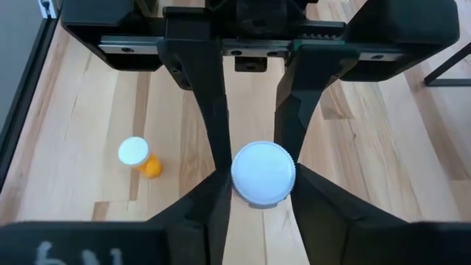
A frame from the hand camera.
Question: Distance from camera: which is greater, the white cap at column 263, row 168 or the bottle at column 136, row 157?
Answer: The bottle.

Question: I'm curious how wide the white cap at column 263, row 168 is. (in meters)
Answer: 0.025 meters.

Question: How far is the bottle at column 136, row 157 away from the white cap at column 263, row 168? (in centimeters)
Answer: 15.1 centimeters.

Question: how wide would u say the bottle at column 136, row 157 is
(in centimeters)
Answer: 2.3 centimeters.

